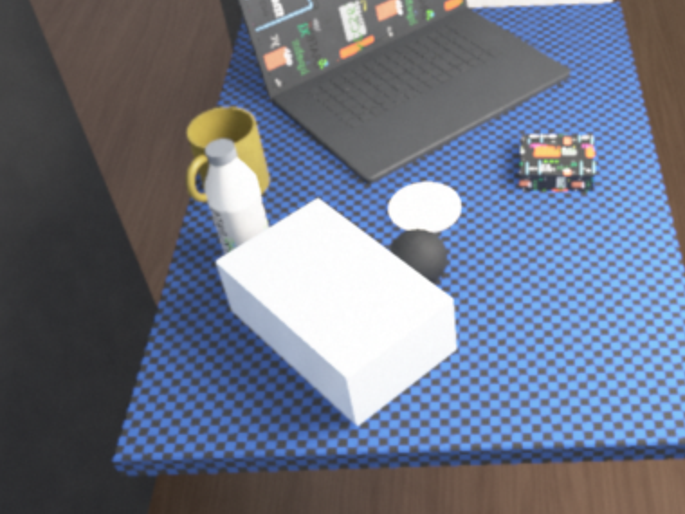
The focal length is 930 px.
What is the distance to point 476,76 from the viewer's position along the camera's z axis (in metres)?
1.292

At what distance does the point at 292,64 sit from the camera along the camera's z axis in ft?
4.297

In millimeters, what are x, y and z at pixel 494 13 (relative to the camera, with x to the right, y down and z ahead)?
(235, -378, 1425)

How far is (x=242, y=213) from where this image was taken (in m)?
1.027

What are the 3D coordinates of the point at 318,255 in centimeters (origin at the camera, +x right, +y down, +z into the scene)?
(-2.5, -0.2, 98.4)

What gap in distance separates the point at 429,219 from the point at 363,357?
28.4 cm

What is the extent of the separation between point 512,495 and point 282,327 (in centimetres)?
107.1

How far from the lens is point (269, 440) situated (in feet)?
3.031

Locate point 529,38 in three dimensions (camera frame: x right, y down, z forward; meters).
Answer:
(0.277, -0.326, 1.366)

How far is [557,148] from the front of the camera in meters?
1.136

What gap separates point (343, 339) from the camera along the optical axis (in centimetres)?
89.8

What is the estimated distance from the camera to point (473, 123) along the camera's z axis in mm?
1219

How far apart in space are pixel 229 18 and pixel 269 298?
69.76 inches

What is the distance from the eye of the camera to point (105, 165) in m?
2.778

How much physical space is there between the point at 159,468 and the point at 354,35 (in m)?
0.688

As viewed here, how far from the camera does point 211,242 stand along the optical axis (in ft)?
3.729
